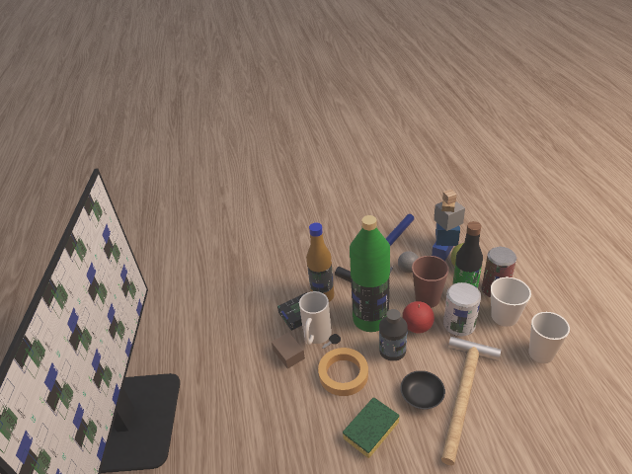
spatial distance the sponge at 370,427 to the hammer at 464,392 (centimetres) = 21.1
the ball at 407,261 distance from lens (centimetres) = 137.6
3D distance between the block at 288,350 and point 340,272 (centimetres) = 28.0
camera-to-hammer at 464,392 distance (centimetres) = 110.8
